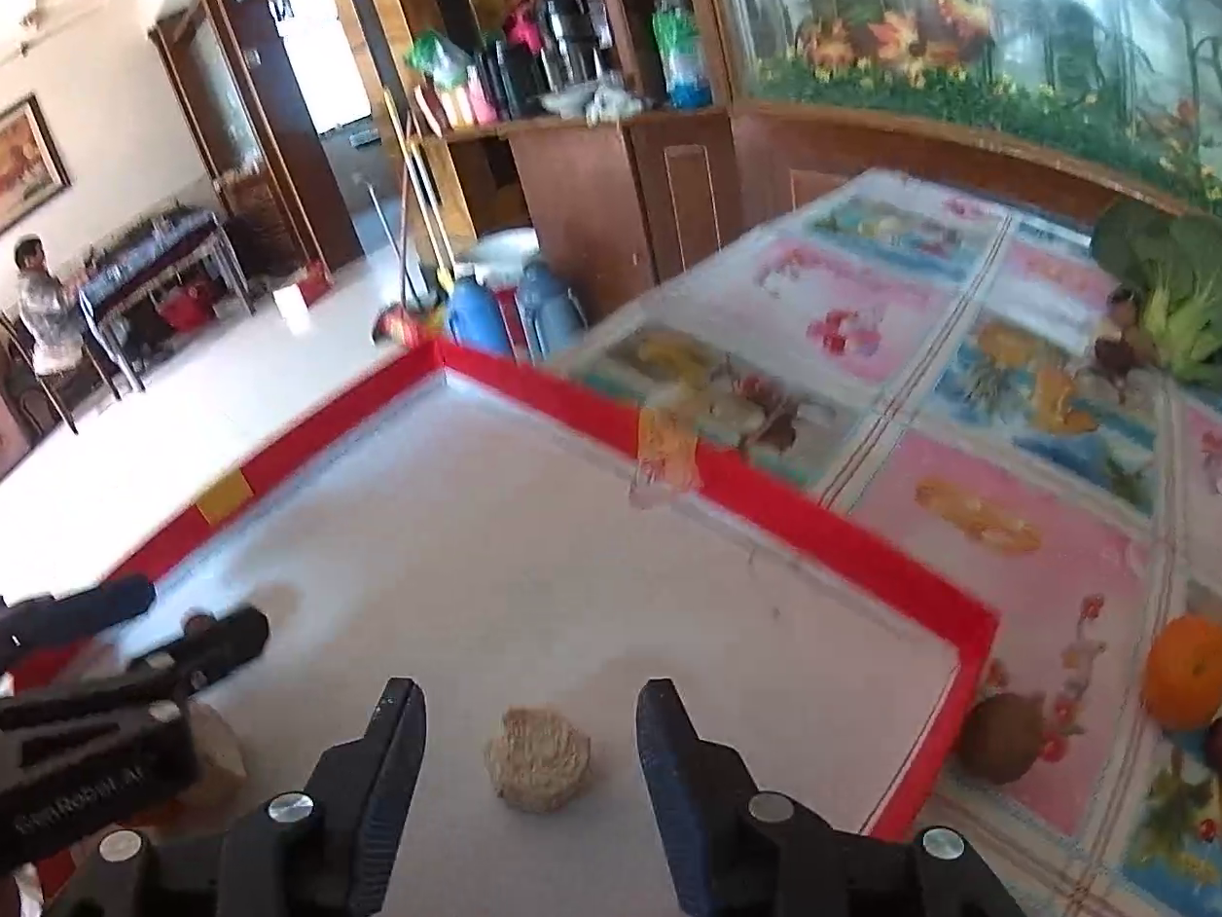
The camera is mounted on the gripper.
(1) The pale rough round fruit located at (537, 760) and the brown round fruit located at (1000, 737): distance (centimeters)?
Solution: 11.4 centimeters.
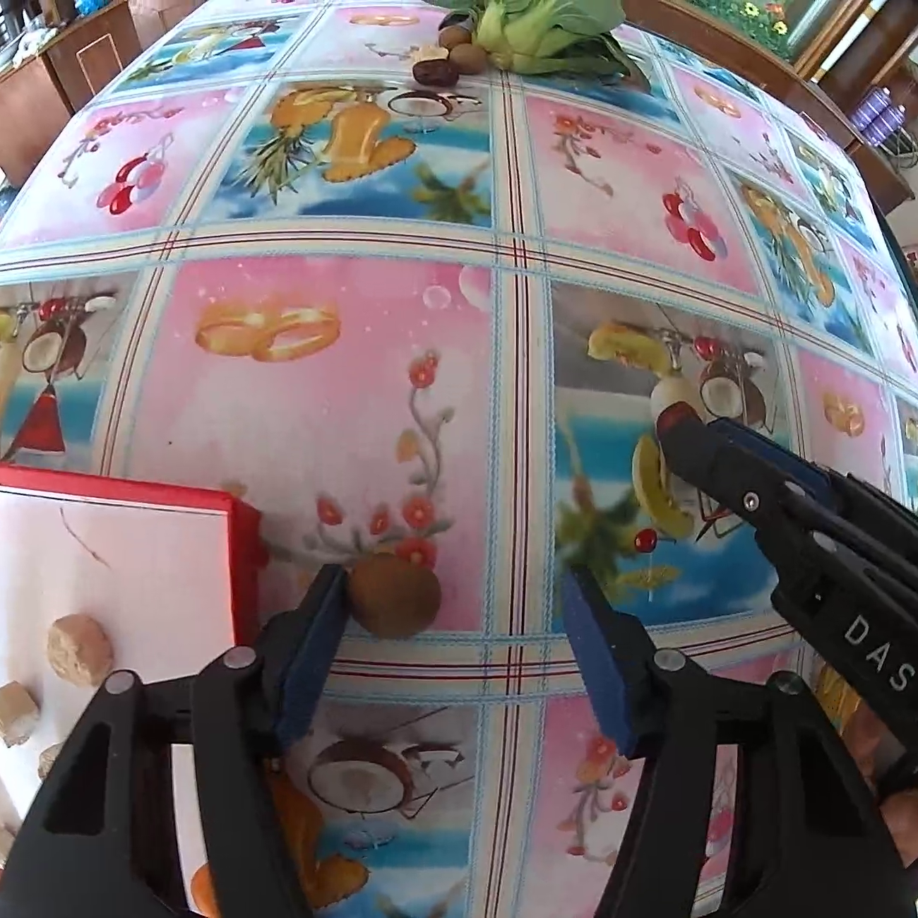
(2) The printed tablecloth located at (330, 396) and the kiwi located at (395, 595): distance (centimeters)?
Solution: 6.2 centimeters.
